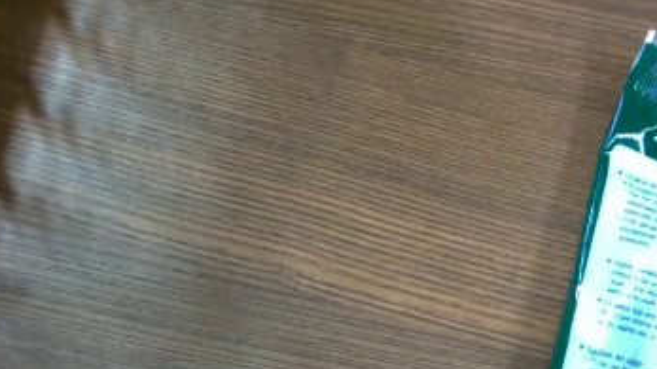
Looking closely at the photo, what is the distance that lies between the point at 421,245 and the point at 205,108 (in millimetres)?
101

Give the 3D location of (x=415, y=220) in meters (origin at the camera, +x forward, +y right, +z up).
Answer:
(0.241, 0.034, -0.014)

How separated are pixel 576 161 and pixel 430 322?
0.087m

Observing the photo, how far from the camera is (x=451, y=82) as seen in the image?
0.249 m

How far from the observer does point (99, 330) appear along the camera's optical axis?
235 millimetres

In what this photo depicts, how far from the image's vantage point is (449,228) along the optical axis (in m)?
0.241

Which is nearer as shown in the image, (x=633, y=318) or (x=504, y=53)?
(x=633, y=318)

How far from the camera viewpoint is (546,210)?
0.793 ft

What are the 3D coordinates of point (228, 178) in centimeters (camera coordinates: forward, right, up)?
(24.3, -3.9, 0.2)

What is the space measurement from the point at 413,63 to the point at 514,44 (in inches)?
1.65

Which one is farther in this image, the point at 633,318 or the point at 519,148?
the point at 519,148

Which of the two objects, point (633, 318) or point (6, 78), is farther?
point (6, 78)

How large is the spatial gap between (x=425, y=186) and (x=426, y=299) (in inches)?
1.75

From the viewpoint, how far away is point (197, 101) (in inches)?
9.75

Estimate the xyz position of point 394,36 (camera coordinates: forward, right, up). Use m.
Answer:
(0.252, 0.027, 0.059)

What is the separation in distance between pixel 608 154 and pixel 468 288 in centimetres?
7.5

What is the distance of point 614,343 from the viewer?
220mm

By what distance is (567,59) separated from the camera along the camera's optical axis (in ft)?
0.822

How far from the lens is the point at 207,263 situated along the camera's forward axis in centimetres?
23.9

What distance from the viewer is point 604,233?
0.745 feet

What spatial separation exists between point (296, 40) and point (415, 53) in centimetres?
4.8
